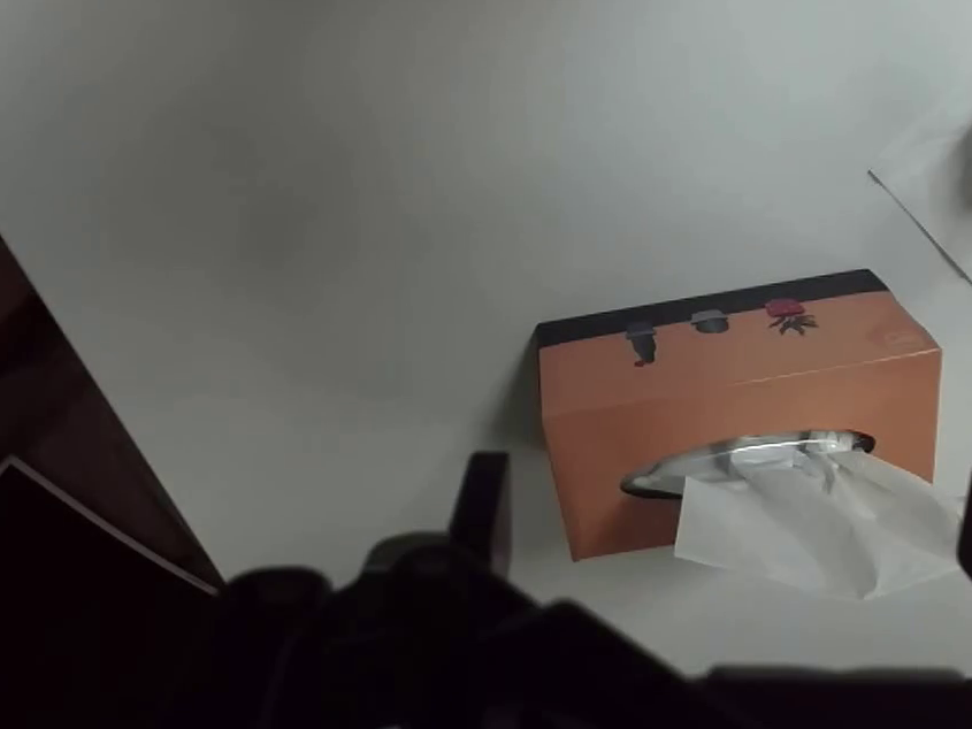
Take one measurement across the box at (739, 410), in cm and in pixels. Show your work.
Actual size ~ 23.2 cm
Edges: (546, 443), (939, 377)
Size in pixels = sqrt((939 - 546)**2 + (443 - 377)**2) = 399 px
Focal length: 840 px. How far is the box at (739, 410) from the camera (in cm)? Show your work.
Depth = focal length * actual size / size in pixels = 840 * 23.2 / 399 = 48.8 cm
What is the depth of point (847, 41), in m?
0.510
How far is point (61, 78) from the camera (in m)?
0.489
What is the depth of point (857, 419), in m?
0.502
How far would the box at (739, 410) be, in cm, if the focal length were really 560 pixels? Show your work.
Depth = focal length * actual size / size in pixels = 560 * 23.2 / 399 = 32.6 cm
